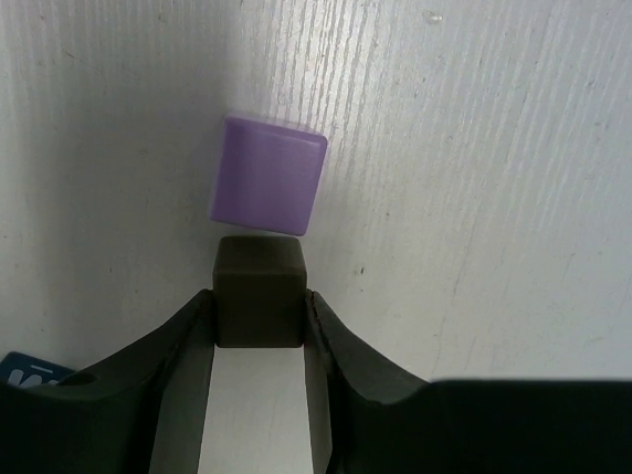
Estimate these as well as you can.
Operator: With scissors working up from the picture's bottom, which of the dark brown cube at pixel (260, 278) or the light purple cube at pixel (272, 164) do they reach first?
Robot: the dark brown cube
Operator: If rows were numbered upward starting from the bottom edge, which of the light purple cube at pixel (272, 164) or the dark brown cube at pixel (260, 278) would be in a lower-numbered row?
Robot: the dark brown cube
